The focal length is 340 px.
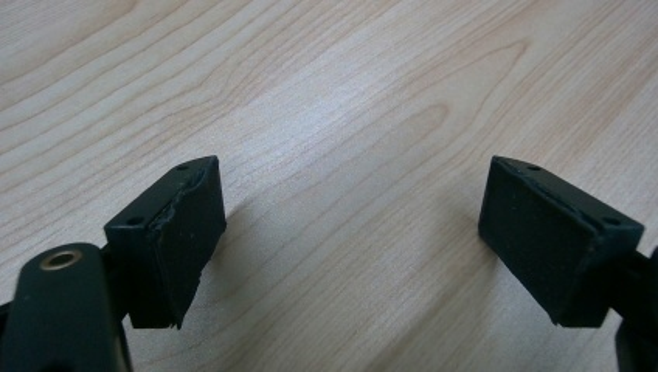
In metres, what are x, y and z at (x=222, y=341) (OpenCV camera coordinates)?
(-0.027, 0.041, 0.088)

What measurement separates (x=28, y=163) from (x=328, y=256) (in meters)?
0.102

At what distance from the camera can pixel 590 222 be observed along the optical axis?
2.37 inches

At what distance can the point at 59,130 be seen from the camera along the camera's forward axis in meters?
0.113

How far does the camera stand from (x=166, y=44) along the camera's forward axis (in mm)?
130

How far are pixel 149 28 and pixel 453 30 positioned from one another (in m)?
0.122

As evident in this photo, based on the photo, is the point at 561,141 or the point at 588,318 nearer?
the point at 588,318

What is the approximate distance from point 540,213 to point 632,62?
10.6 cm

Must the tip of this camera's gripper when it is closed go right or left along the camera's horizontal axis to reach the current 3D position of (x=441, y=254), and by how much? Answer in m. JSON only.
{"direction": "right", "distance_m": 0.022}

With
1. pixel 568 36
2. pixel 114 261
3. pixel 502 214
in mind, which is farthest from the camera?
pixel 568 36

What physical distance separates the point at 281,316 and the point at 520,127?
10.0 cm

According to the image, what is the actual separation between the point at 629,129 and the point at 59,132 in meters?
0.195

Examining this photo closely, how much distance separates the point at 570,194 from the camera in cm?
6.8

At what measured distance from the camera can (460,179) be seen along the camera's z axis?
10.7 cm

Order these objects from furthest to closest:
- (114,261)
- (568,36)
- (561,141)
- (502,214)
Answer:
(568,36), (561,141), (502,214), (114,261)

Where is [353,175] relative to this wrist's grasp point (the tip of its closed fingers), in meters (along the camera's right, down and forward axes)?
(-0.003, -0.010, -0.005)

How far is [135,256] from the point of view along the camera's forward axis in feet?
0.194

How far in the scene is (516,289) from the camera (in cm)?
9.3

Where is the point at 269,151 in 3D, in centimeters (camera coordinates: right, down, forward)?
(-1.9, -1.1, 11.1)

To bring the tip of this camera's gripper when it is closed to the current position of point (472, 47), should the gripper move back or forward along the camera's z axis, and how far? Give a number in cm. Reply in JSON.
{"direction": "forward", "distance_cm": 1.8}

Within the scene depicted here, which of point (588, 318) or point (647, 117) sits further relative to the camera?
point (647, 117)

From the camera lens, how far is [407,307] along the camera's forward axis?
91mm

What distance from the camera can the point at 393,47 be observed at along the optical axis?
0.130 metres

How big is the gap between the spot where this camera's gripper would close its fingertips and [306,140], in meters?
0.028

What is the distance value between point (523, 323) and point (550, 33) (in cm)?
11.4

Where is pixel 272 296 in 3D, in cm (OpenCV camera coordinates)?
(-1.5, 3.1, 9.2)

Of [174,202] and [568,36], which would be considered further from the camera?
[568,36]
